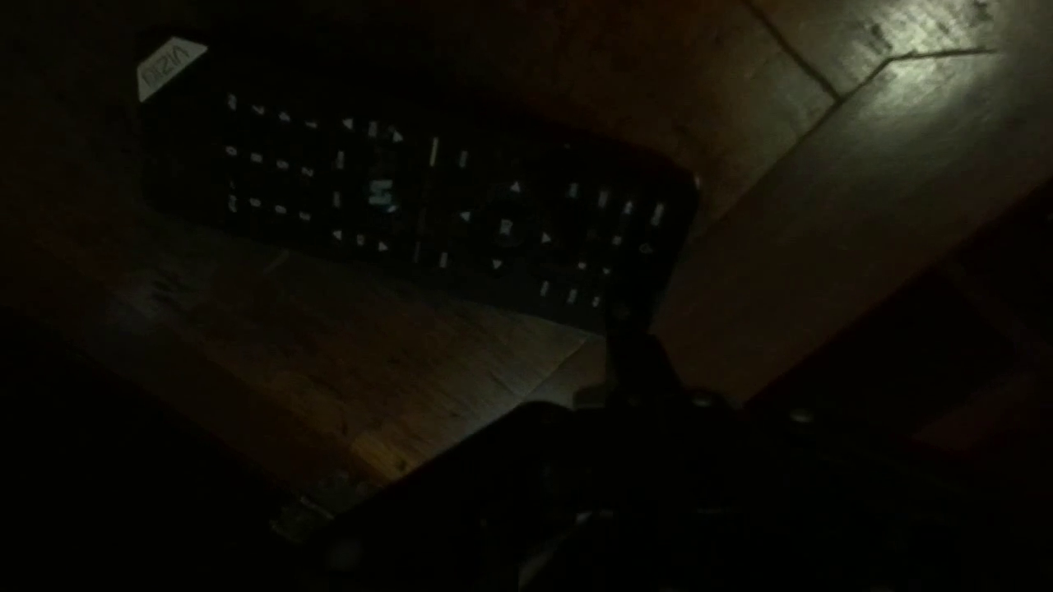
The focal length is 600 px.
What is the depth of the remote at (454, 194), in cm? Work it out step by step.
Real size ≈ 15.8 cm
Edges: (140, 107), (677, 256)
Apparent size = √((677 - 140)² + (256 - 107)²) = 557 px
Depth = focal length · real size / apparent size = 600 · 15.8 / 557 = 17.0 cm
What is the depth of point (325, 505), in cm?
27.6
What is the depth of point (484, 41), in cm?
17.6
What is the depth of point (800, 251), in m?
0.20
